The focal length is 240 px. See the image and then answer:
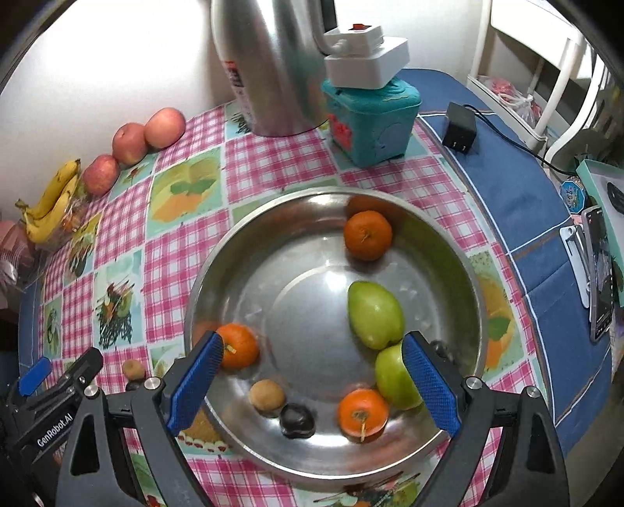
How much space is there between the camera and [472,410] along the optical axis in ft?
0.173

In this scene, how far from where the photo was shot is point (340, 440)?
0.499 feet

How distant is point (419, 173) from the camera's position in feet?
0.756

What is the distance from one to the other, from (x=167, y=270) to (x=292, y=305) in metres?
0.146

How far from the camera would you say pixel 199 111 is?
1.087ft

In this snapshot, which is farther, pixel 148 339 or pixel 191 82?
pixel 191 82

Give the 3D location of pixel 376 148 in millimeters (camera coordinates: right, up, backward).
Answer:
(65, 118, -210)

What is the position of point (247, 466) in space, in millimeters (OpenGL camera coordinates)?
(-56, -175, -152)

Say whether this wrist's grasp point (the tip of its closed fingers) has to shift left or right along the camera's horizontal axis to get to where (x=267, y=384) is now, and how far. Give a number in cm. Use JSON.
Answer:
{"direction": "left", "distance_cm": 3.4}

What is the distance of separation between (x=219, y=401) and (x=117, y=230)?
0.285 m

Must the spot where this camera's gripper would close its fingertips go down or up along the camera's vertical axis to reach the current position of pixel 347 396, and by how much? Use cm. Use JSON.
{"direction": "down", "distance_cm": 5.5}

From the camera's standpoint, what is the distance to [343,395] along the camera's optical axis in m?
0.169

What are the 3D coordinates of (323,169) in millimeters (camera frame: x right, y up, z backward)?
(13, 107, -245)

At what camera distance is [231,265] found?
197 millimetres

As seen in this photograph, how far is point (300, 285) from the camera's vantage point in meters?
0.203

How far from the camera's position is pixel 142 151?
11.94 inches

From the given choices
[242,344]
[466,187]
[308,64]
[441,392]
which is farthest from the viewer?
[466,187]

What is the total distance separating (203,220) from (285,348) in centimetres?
16.3

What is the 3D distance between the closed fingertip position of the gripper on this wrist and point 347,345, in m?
0.065

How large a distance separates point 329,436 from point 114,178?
0.500 meters

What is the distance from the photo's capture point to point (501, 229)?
0.195m

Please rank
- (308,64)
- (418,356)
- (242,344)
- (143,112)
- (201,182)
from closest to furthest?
(418,356) < (242,344) < (308,64) < (201,182) < (143,112)

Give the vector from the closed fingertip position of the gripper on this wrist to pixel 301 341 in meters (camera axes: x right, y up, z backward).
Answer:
(-0.009, -0.023, -0.059)

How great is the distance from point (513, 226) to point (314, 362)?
25.5 cm

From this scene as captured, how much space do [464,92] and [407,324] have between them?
44.8cm

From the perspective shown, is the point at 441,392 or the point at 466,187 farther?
the point at 466,187

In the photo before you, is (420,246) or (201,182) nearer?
(420,246)
